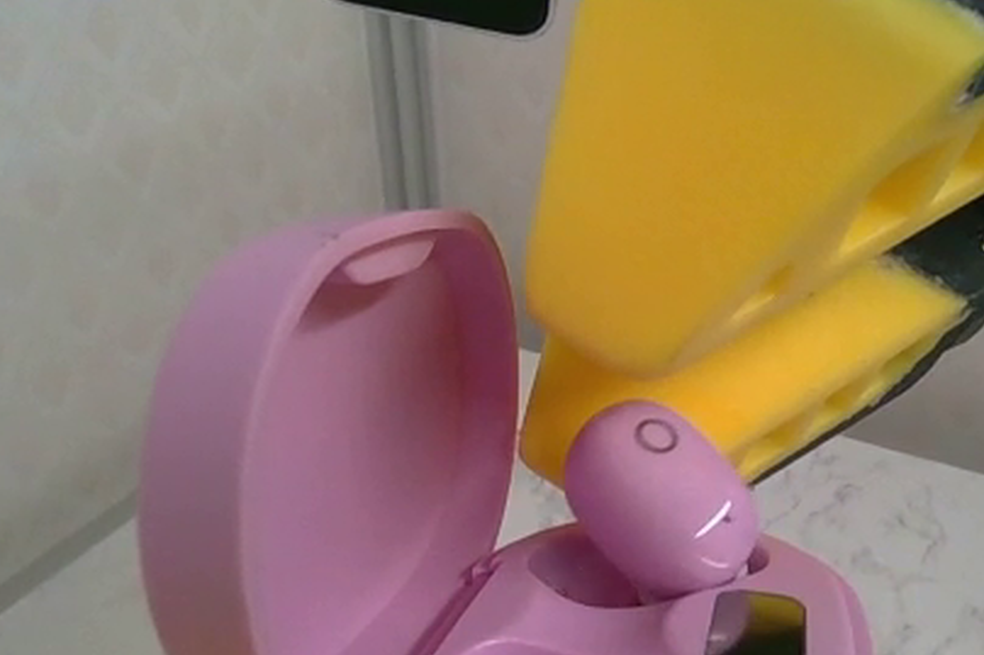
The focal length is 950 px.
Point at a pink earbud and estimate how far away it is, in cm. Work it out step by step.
Position in the image: (663, 495)
Edge pixels: (590, 422), (731, 581)
Apparent size = sqrt((731 - 590)^2 + (581 - 422)^2) = 213 px
Real size ≈ 2.0 cm
Depth = focal length * real size / apparent size = 950 * 2.0 / 213 = 8.9 cm
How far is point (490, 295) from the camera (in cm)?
10.0
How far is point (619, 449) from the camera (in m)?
0.086
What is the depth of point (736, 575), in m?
0.092
